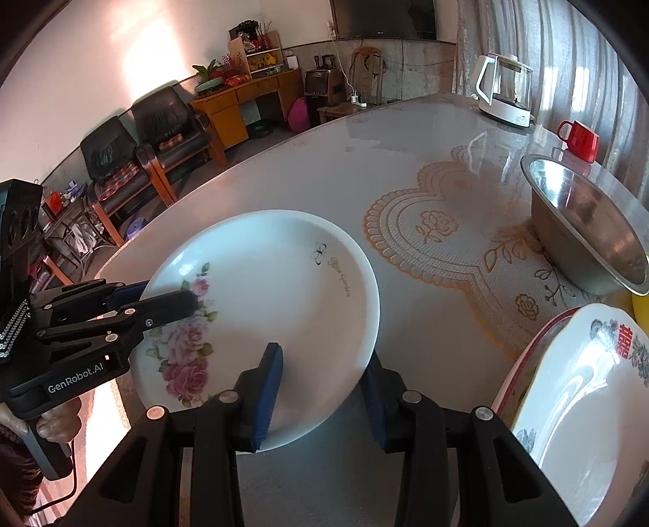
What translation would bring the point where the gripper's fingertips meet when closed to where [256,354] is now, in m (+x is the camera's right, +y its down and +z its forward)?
(-0.036, 0.004, 0.008)

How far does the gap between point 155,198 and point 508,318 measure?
9.317 feet

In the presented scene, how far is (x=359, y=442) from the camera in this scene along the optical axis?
0.350 ft

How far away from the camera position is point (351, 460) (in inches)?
4.00

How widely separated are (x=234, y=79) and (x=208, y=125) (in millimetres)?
600

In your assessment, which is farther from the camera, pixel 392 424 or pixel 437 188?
pixel 437 188

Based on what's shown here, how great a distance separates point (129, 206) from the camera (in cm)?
194.9

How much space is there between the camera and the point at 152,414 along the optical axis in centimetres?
6.0

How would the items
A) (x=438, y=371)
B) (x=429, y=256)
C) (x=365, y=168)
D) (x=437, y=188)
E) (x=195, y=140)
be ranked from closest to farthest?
(x=438, y=371), (x=429, y=256), (x=437, y=188), (x=365, y=168), (x=195, y=140)

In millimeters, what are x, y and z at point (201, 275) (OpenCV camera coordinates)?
(-82, -6, 163)

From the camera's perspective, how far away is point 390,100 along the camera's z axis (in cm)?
159.1

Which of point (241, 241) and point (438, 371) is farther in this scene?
point (241, 241)

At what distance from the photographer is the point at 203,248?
165 millimetres

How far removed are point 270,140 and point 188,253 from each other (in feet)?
8.714

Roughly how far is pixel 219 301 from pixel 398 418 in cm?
13.1

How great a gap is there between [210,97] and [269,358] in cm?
260.9

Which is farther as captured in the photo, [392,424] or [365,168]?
[365,168]

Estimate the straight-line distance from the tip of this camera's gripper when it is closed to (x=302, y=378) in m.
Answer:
0.017

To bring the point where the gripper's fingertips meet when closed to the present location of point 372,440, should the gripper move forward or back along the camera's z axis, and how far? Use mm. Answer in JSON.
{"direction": "back", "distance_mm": 23}

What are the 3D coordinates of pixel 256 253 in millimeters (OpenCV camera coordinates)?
(-43, -21, 171)

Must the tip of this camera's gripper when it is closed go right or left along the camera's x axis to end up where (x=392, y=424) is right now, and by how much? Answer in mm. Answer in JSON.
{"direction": "right", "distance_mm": 22}

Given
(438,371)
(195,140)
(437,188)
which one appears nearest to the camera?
(438,371)

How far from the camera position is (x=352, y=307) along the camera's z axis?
0.127 meters

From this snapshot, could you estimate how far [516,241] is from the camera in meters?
0.164

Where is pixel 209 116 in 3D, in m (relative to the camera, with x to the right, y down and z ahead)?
(-1.028, -1.598, 1.818)

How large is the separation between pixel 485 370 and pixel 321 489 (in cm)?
11.1

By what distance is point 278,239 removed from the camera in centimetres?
16.8
